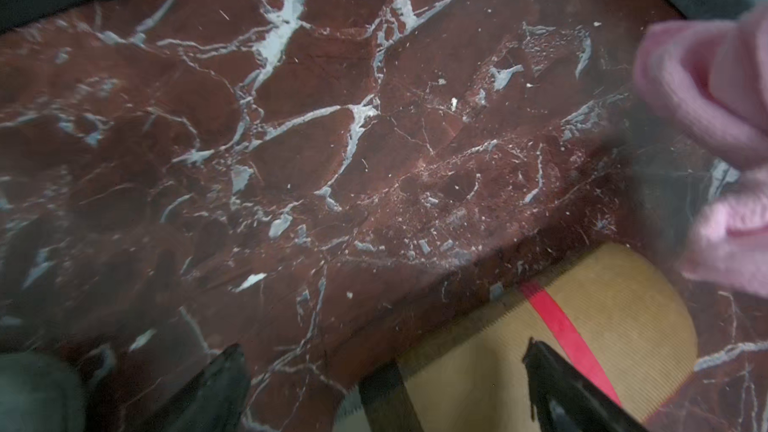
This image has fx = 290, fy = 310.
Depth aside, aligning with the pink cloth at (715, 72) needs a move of 141 mm to the right and 76 mm up.
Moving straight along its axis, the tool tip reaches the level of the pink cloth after 69 mm.
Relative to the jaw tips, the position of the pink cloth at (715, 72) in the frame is higher.
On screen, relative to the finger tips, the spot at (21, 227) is higher.
